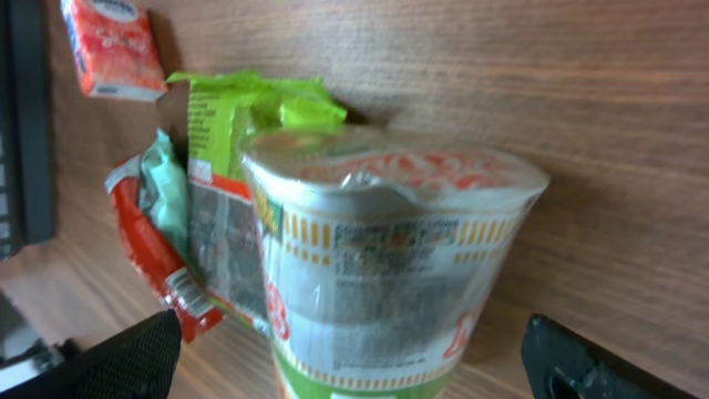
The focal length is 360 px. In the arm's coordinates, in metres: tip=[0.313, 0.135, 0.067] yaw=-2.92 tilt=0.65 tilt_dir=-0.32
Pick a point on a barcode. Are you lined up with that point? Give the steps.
Barcode: at (191, 297)
Spot straight below the gripper: (361, 322)
Error right in the picture ≈ -0.154 m
Error up in the picture ≈ -0.043 m (measured in the arm's xy plane; from this camera angle, the point appears above the landing spot)
Picture right, in the arm's axes = (cos(yaw), sin(yaw)) = (cos(-2.92), sin(-2.92)) = (-0.976, -0.220)
Picture up, in the arm's axes = (-sin(yaw), cos(yaw)) = (0.220, -0.976)
Move = error right × picture right + error up × picture up = -0.154 × (-0.976, -0.220) + (-0.043) × (0.220, -0.976) = (0.141, 0.076) m
Target = tip + move = (0.313, 0.135) + (0.141, 0.076) = (0.454, 0.211) m
Distance to move = √(0.141² + 0.076²) = 0.160 m
Lined up (within 0.02 m)? 0.160 ≥ 0.02, so no
